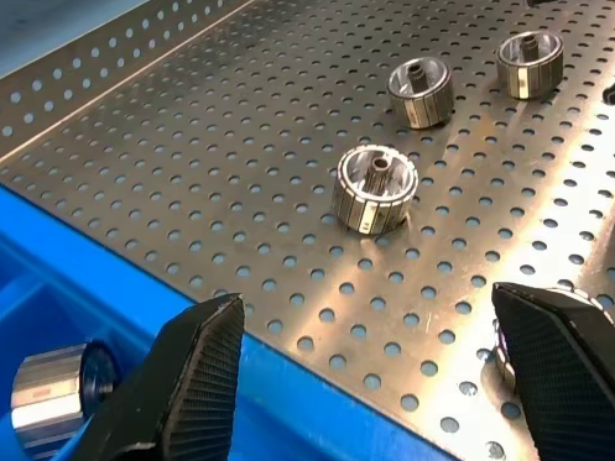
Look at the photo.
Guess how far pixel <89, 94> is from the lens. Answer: 43.0 centimeters
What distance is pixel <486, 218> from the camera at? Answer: 27.1 centimeters
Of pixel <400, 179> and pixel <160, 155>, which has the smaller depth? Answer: pixel <400, 179>
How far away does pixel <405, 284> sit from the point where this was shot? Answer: 25.0 centimeters
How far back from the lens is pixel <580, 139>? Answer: 29.9 centimeters
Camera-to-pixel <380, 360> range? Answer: 22.4 centimeters
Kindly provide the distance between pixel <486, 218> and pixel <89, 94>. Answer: 34.9 centimeters
